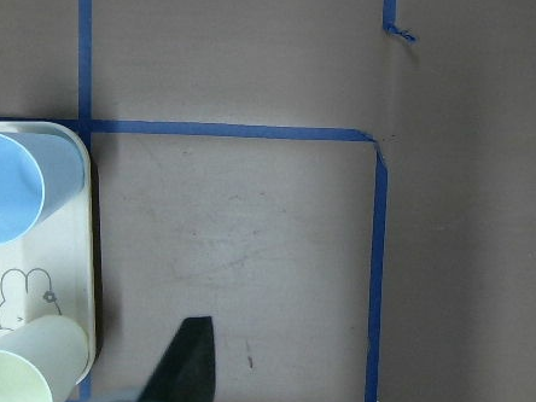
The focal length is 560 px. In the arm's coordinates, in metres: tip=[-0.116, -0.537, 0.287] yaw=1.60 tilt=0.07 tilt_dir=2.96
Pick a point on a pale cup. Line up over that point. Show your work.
Pale cup: at (12, 383)
Where the gripper would land: (360, 181)
Gap right in the picture ≈ -0.282 m
Gap up in the picture ≈ -0.153 m
Picture right, in the arm's axes = (cos(yaw), sin(yaw)) = (cos(1.60), sin(1.60)) = (-0.029, 1.000)
Picture up, in the arm's axes = (-sin(yaw), cos(yaw)) = (-1.000, -0.029)
Move = gap right × picture right + gap up × picture up = -0.282 × (-0.029, 1.000) + (-0.153) × (-1.000, -0.029) = (0.161, -0.278) m
Goal = tip + move = (-0.116, -0.537) + (0.161, -0.278) = (0.045, -0.815) m
Distance to move = √(0.161² + (-0.278)²) = 0.321 m
Lined up to begin with (within 0.02 m)? 0.321 ≥ 0.02, so no
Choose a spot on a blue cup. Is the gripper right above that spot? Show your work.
Blue cup: at (0, 186)
Where the gripper would land: (360, 181)
Gap right in the picture ≈ -0.278 m
Gap up in the picture ≈ 0.007 m
Picture right, in the arm's axes = (cos(yaw), sin(yaw)) = (cos(1.60), sin(1.60)) = (-0.029, 1.000)
Picture up, in the arm's axes = (-sin(yaw), cos(yaw)) = (-1.000, -0.029)
Move = gap right × picture right + gap up × picture up = -0.278 × (-0.029, 1.000) + 0.007 × (-1.000, -0.029) = (0.001, -0.278) m
Goal = tip + move = (-0.116, -0.537) + (0.001, -0.278) = (-0.115, -0.815) m
Distance to move = √(0.001² + (-0.278)²) = 0.278 m
Lined up (within 0.02 m)? 0.278 ≥ 0.02, so no
